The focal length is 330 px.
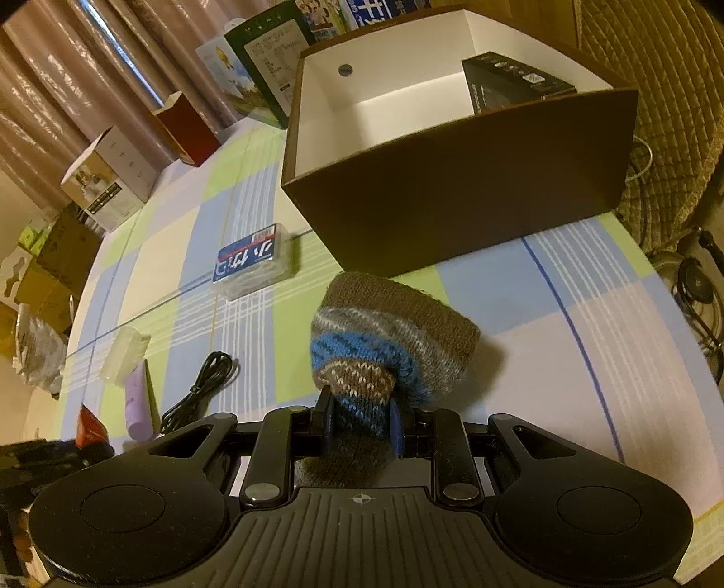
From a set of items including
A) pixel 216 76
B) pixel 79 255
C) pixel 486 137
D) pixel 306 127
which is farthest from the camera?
pixel 79 255

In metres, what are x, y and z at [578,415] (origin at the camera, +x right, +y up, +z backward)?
(0.130, -0.061, -0.166)

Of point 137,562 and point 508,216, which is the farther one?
point 508,216

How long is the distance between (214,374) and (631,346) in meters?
0.322

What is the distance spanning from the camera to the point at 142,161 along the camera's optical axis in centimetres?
59.8

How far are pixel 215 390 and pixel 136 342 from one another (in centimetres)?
18.3

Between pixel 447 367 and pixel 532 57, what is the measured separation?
0.324m

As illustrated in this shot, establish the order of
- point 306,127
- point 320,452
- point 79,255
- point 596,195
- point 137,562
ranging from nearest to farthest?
point 137,562 < point 320,452 < point 596,195 < point 306,127 < point 79,255

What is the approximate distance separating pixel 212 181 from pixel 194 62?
104.6 cm

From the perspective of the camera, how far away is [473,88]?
0.936ft

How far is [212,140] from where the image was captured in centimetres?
54.8

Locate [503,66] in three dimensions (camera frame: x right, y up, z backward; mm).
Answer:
(135, 235, -237)

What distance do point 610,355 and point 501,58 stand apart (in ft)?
0.961

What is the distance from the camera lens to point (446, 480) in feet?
0.200

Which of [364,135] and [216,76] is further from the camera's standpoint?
[216,76]

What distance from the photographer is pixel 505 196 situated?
0.203 m

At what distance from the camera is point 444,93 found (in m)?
0.378

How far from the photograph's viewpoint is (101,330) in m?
0.423

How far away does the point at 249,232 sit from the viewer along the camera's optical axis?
1.229 feet

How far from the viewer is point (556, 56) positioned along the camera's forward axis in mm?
193

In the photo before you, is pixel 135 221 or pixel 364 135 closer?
pixel 364 135

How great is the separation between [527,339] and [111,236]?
78.9cm

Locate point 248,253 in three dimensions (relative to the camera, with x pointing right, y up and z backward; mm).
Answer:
(-108, 58, -310)
